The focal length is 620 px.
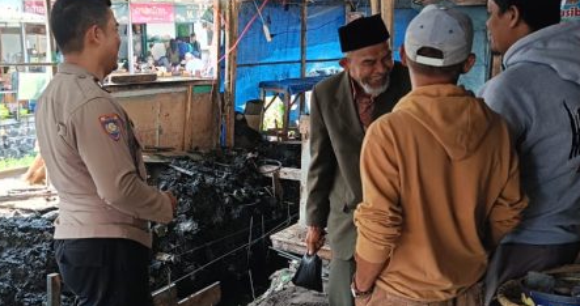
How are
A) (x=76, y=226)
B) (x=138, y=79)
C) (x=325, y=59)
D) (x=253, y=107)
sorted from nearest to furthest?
(x=76, y=226)
(x=138, y=79)
(x=253, y=107)
(x=325, y=59)

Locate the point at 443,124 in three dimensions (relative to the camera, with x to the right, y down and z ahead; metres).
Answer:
(0.45, -0.08, 1.87)

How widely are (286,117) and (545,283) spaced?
441 inches

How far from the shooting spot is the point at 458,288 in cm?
205

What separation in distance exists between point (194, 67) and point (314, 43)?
3178 mm

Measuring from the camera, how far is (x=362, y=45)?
9.02ft

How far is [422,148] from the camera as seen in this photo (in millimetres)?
1876

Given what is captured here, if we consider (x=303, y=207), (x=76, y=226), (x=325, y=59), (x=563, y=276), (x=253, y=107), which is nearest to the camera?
(x=563, y=276)

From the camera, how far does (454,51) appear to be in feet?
6.47

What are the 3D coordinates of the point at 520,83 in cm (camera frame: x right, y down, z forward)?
(78, -24, 221)

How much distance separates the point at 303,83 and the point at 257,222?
4.55 meters

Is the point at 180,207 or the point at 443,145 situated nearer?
the point at 443,145

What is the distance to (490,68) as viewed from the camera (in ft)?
34.7

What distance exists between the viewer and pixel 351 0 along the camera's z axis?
16087 millimetres

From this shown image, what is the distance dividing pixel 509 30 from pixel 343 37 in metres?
0.67

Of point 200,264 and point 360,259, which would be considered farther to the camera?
point 200,264

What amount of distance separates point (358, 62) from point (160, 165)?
822 centimetres

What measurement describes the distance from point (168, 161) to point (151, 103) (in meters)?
1.39

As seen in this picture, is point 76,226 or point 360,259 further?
point 76,226

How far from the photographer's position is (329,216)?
3.07m

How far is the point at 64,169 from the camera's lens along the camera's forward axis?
2632 millimetres

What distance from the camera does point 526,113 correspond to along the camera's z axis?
7.25ft

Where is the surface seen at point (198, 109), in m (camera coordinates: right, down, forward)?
(-1.88, -0.90, 12.51)
